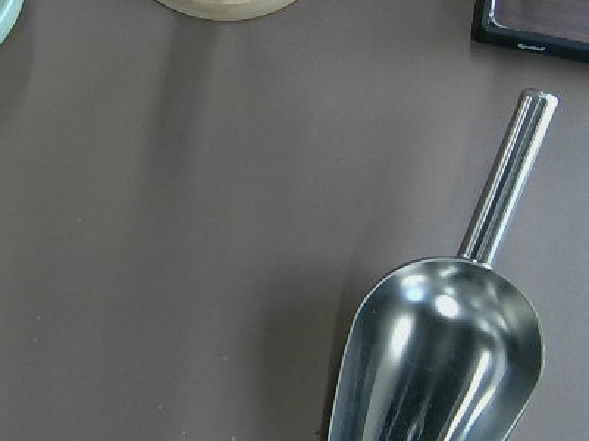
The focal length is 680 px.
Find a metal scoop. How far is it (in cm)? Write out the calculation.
Pixel: (436, 410)
Edges: (387, 275), (542, 342)
Size in the image = sqrt((542 - 387)^2 + (342 - 275)^2) = 169 px
True size ≈ 8.2 cm
Distance = focal length * true size / size in the image = 680 * 8.2 / 169 = 33.0 cm
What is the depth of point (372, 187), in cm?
39.4
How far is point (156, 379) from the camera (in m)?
0.375
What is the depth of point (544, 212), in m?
0.394
